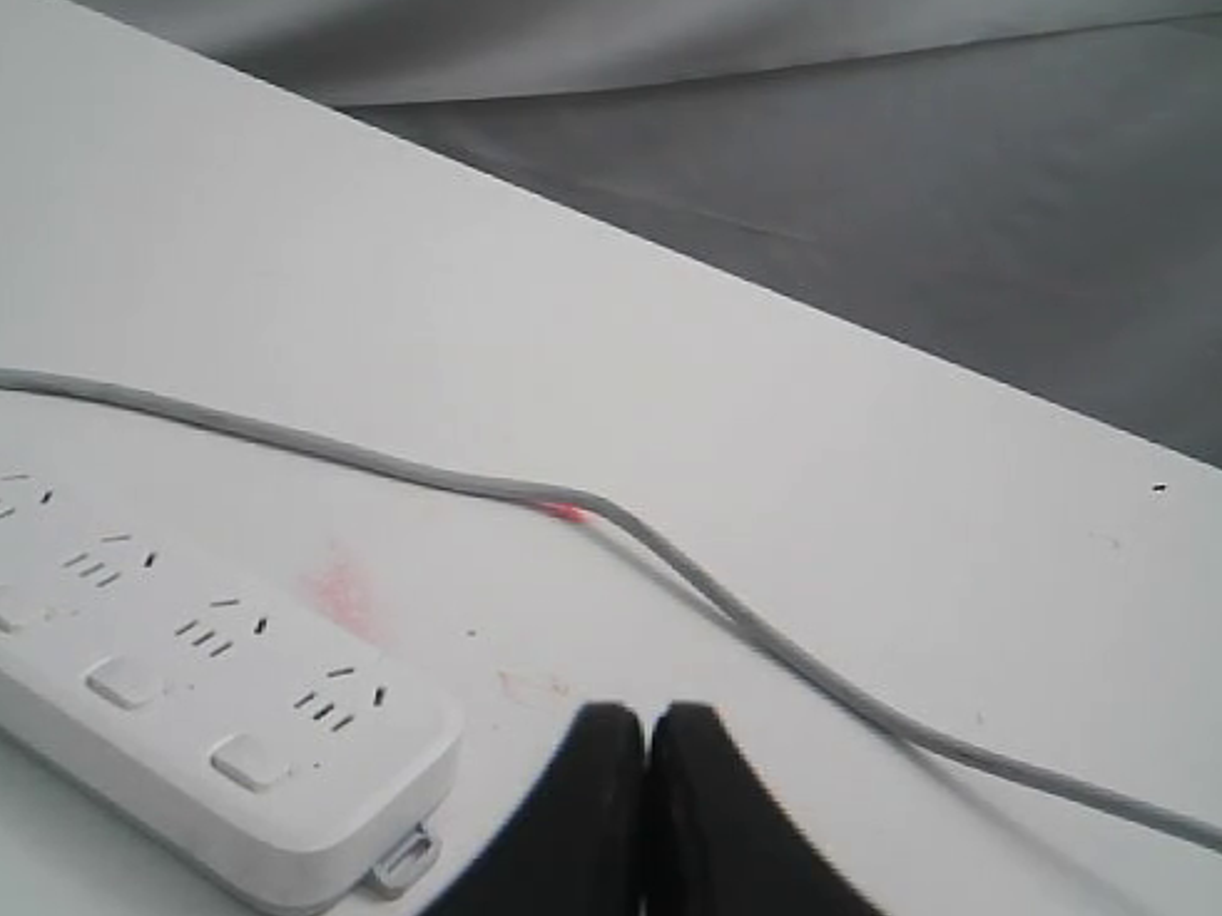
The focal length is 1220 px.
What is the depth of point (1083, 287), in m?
1.147
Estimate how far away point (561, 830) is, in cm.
8.9
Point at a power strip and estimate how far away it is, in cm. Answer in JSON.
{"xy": [225, 718], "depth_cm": 30.9}
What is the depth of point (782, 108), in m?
1.161
